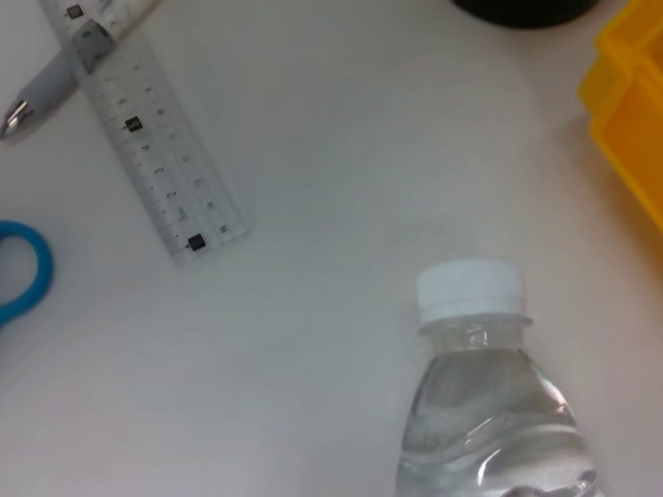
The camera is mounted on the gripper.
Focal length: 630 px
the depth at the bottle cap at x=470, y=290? 20.2cm.
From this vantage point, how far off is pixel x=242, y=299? 22.0cm.
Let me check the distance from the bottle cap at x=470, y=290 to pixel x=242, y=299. 7.8cm.
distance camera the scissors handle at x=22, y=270 22.2cm.
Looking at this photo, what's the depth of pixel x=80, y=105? 23.9cm.
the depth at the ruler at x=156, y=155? 23.3cm.
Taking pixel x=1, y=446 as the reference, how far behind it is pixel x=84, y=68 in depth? 3.2cm.
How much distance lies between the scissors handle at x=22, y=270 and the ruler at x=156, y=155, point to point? 6.2cm.
